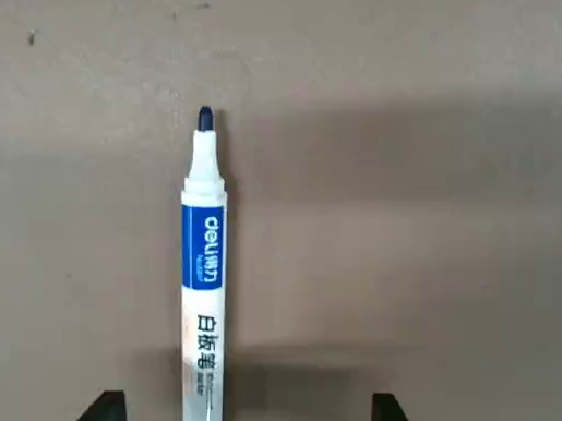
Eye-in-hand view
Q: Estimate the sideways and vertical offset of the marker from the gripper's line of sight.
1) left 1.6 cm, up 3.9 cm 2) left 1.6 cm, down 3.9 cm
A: 1) left 1.6 cm, up 3.9 cm
